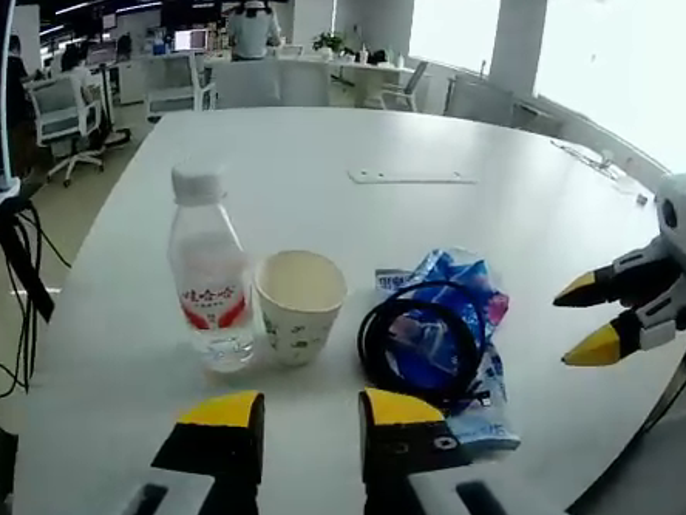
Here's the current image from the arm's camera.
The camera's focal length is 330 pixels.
Q1. How far away from the viewer does pixel [470, 314] sit?
(A) 0.23 m (B) 0.32 m
A1. B

Q2. Say whether pixel [87, 217] is located less than 1 m from the camera that shot this.
(A) No (B) Yes
A2. A

Q3. What distance separates pixel [342, 110] from the camera?
(A) 0.54 m (B) 1.04 m
A3. B

Q4. What's the distance to pixel [441, 28] from the camera position?
(A) 2.24 m (B) 3.33 m
A4. B

Q5. Depth of pixel [329, 466] from the viewer?
(A) 0.13 m (B) 0.08 m (C) 0.21 m
A5. C

Q6. Need depth of pixel [393, 22] from the camera.
(A) 4.15 m (B) 1.08 m (C) 2.12 m
A6. A

